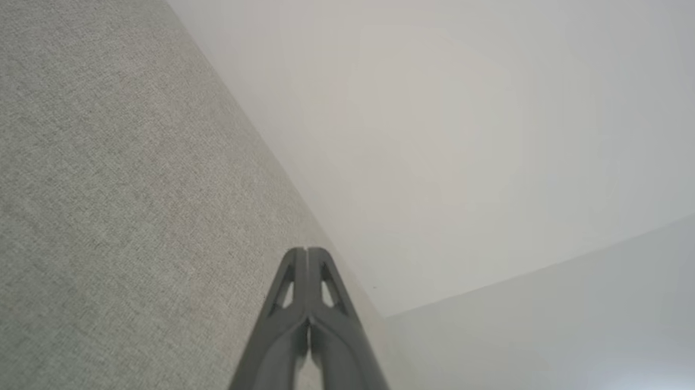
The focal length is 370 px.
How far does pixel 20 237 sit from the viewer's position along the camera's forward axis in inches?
5.41

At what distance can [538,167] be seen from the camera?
0.666m

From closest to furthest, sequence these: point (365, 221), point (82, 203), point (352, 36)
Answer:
point (82, 203), point (352, 36), point (365, 221)

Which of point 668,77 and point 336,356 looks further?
point 668,77

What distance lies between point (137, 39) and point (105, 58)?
5.4cm

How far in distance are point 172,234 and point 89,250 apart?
0.054 metres

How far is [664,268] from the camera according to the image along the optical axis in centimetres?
73.5

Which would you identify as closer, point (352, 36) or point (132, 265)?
point (132, 265)

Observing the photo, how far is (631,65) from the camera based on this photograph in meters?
0.566

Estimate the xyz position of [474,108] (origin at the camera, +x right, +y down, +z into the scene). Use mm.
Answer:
(201, -139, 614)

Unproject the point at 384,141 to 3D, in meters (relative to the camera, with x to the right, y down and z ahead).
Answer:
(0.061, -0.093, 0.641)

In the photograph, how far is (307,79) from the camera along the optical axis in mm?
586

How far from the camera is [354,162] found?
2.166 ft

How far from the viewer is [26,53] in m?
0.176

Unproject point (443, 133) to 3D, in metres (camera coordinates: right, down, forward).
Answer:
(0.158, -0.104, 0.633)

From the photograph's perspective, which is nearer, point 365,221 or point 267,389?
point 267,389

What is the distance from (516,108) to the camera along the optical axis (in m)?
0.614

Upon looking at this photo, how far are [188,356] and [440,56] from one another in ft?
1.742

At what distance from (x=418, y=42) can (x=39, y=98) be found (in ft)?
1.644

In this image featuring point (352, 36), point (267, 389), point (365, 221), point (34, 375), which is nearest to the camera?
point (267, 389)

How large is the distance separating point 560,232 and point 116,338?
767 millimetres

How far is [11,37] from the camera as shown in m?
0.172

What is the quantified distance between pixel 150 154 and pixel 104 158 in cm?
3.5
